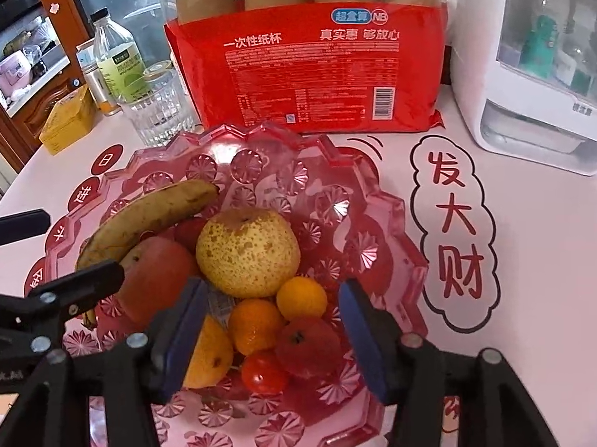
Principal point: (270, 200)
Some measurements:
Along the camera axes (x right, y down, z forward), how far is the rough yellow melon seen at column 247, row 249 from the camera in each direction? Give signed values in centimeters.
-1.6, 2.5, 17.4
